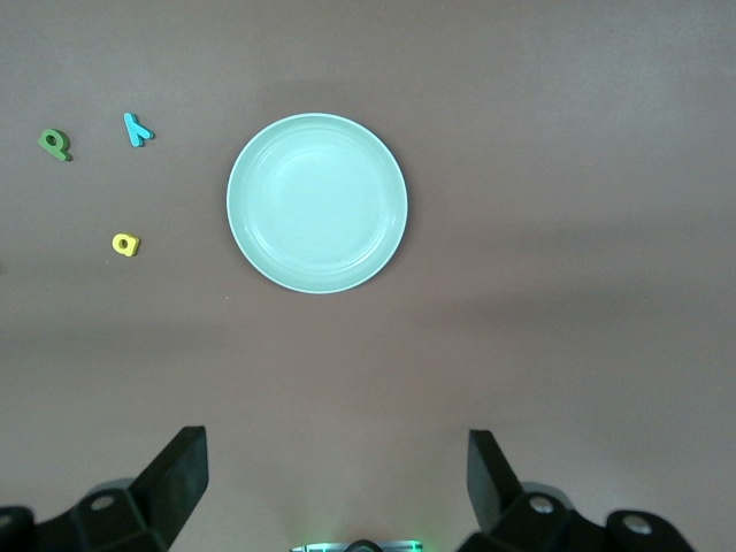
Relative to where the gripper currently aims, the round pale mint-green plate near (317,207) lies two inches left and four inches up.
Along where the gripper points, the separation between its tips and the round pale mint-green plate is fourteen inches.
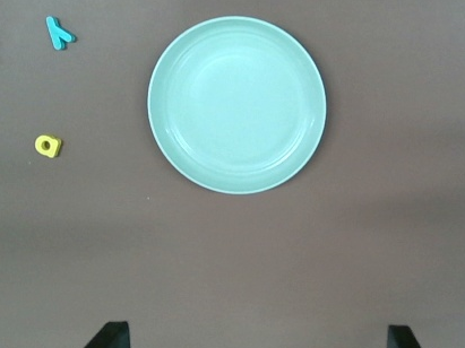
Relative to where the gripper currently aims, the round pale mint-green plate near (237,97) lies two inches left and four inches up.
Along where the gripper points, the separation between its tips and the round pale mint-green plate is fourteen inches.
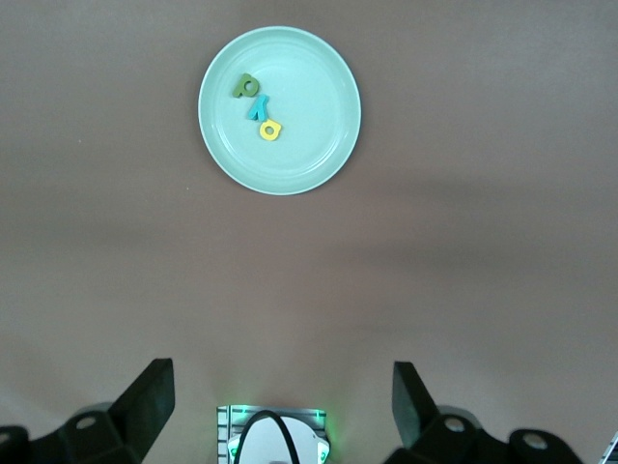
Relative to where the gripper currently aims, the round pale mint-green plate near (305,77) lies zero inches right and eight inches up.
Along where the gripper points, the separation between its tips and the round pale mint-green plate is thirteen inches.
